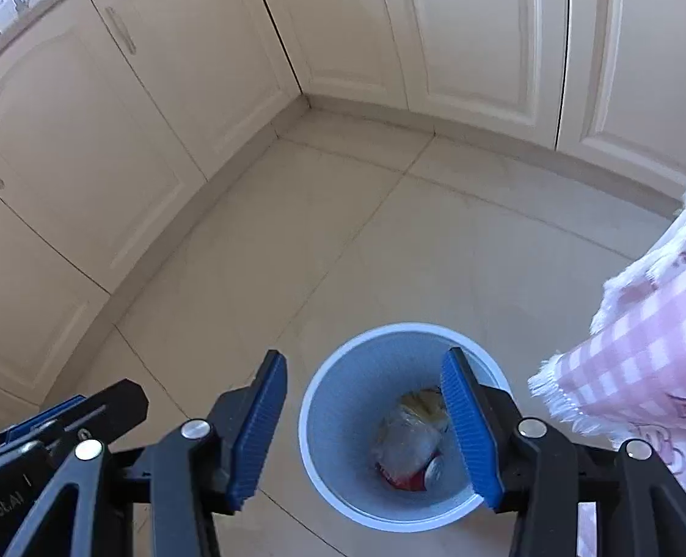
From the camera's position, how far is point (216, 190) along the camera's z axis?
3.514 feet

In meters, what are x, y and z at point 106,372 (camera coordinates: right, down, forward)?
(-0.665, 0.269, 0.885)

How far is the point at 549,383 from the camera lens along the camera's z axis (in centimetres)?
22.1

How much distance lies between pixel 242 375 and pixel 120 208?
0.53 metres

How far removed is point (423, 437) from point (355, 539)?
0.23 meters

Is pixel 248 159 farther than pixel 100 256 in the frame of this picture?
Yes

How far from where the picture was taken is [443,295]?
73.9cm

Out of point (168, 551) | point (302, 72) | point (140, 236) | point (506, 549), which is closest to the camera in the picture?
point (168, 551)

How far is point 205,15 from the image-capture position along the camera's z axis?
29.86 inches

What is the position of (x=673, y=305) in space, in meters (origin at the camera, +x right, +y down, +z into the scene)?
(0.134, 0.013, 0.109)

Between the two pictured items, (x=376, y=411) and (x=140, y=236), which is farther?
(x=140, y=236)

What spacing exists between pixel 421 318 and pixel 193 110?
2.566 feet

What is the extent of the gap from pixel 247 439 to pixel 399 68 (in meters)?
0.95

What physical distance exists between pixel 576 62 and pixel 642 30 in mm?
163

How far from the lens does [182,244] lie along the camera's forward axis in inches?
40.94

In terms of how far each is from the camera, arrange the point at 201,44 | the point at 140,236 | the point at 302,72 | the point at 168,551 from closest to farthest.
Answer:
the point at 168,551
the point at 201,44
the point at 140,236
the point at 302,72

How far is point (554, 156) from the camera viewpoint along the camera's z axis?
0.76 m

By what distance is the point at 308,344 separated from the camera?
30.38 inches

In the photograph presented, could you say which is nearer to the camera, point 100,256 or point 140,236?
point 100,256

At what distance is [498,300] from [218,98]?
0.88 metres

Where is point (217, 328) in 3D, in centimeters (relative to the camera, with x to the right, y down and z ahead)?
(-29.9, 11.9, 85.8)

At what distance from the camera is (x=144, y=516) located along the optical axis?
0.65m

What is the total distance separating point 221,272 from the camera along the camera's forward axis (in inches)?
37.10
